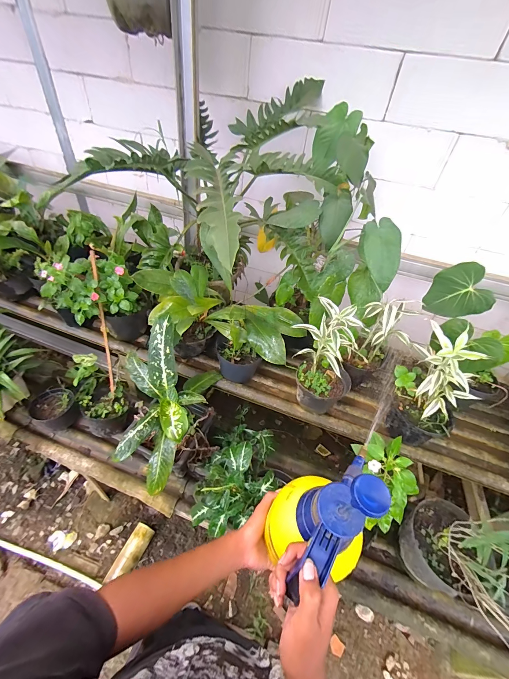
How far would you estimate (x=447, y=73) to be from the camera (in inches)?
39.35

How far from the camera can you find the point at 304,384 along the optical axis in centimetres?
88.3

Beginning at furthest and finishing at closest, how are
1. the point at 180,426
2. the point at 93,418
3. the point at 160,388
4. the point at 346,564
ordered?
the point at 93,418, the point at 160,388, the point at 180,426, the point at 346,564

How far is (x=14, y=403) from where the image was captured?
1.115m

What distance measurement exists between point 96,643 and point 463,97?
1.702 metres

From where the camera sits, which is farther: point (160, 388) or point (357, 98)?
point (357, 98)

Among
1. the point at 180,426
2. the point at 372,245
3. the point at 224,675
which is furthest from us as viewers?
the point at 372,245

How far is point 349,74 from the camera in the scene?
1127 millimetres

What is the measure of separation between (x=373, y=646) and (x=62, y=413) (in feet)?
4.974

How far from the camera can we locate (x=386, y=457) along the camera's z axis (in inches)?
29.73

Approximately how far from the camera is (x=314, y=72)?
3.814 ft

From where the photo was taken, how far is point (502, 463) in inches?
34.65

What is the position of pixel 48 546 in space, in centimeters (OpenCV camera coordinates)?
(-89.9, 90.3, 119.9)

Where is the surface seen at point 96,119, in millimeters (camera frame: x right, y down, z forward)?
(-869, -1207, 1510)

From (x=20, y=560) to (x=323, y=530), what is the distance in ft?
4.910

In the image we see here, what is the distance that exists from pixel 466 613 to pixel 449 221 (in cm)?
147.5

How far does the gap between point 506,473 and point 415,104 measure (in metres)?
1.368

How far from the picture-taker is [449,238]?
130.5cm

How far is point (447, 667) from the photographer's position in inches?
41.60

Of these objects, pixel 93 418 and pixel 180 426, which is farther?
pixel 93 418

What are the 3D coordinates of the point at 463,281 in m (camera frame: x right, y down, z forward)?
(0.639, -0.178, 0.840)

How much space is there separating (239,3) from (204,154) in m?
0.690
